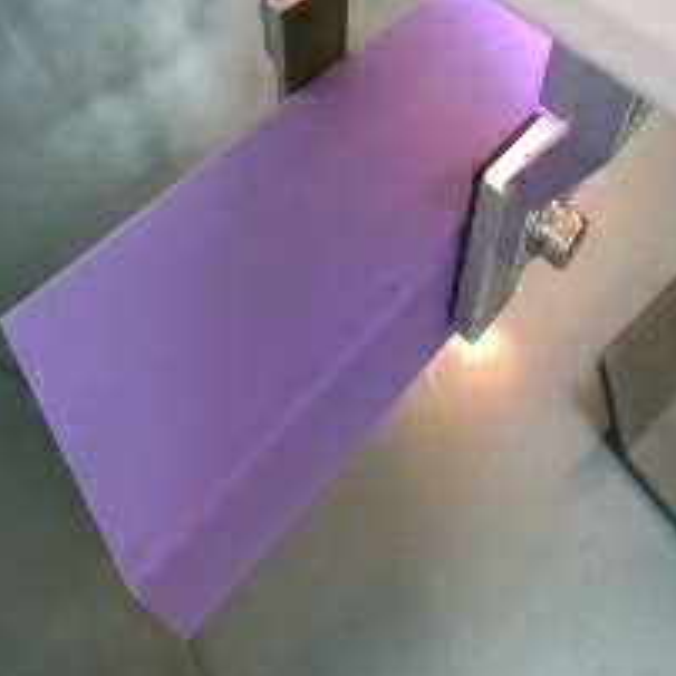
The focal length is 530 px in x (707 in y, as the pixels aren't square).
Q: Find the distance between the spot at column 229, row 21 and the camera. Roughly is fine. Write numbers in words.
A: twenty-eight centimetres
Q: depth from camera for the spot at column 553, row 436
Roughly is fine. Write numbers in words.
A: twenty-seven centimetres
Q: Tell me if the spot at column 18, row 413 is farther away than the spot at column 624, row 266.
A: no
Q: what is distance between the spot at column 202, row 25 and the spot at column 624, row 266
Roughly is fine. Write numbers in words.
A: twenty-six centimetres
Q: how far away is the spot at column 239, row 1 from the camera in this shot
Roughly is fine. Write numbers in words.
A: twenty-eight centimetres
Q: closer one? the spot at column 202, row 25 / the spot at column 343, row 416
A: the spot at column 343, row 416
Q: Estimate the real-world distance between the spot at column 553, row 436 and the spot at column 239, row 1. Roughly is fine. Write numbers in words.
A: twenty-four centimetres
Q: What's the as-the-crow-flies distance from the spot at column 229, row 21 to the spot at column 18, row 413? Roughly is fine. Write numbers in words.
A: eighteen centimetres
